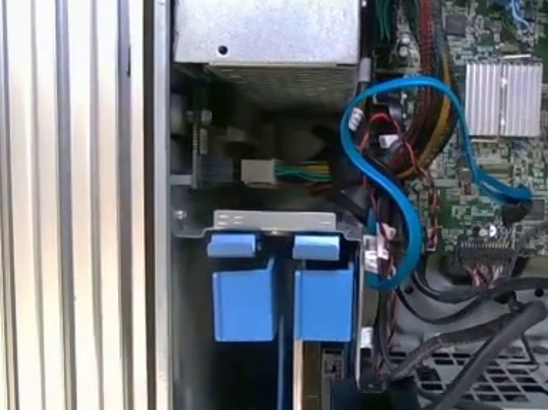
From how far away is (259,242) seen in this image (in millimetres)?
211

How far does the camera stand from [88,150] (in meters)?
0.37

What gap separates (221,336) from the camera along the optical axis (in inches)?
8.11

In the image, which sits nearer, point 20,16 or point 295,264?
point 295,264

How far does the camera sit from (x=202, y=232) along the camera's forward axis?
20.8cm

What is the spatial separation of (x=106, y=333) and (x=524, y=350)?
0.27m

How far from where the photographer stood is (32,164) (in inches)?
14.69

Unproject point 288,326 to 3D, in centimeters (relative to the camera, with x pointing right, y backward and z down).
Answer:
(0.6, -22.0, 4.8)

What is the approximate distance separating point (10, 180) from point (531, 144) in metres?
0.32

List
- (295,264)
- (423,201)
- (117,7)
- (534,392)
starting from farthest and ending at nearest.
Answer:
(117,7) → (423,201) → (534,392) → (295,264)

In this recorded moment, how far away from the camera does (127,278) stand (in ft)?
1.22

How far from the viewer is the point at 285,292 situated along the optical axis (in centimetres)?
21.9

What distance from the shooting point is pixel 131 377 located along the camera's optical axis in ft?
1.22

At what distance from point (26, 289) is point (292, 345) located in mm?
228

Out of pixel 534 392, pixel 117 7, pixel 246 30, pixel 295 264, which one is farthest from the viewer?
pixel 117 7

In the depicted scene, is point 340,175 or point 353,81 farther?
point 340,175

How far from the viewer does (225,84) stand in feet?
0.76

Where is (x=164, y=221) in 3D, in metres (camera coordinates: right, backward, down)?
(-0.037, -0.196, 0.006)

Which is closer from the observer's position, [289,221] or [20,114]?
[289,221]

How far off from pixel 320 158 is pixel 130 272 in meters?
0.15

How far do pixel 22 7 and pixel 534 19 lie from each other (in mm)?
312

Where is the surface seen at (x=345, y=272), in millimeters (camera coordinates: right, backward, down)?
(26, -202, 24)

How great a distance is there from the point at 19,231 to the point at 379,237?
0.772ft
